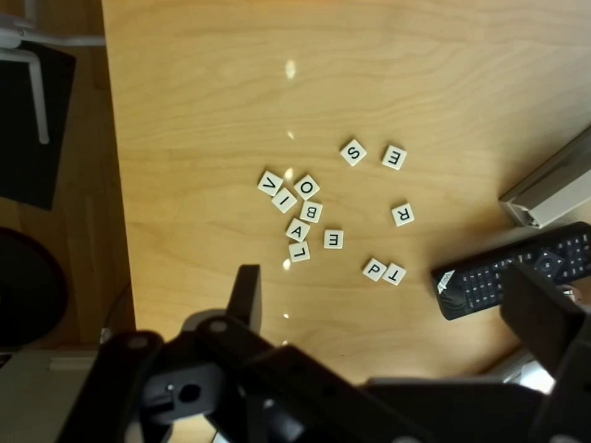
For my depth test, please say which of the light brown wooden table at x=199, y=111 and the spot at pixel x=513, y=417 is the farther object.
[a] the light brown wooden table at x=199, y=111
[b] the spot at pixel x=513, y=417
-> [a] the light brown wooden table at x=199, y=111
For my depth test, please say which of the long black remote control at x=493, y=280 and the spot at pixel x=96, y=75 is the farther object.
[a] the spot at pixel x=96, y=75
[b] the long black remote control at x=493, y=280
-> [a] the spot at pixel x=96, y=75
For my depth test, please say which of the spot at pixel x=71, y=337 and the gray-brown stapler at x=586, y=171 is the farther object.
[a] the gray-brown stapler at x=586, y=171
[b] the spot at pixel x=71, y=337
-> [b] the spot at pixel x=71, y=337
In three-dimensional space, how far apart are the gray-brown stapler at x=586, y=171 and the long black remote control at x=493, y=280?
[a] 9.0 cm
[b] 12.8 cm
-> [b] 12.8 cm
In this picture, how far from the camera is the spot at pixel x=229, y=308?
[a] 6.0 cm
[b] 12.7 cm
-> [b] 12.7 cm
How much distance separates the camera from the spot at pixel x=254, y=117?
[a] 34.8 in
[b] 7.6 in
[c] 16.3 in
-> [c] 16.3 in
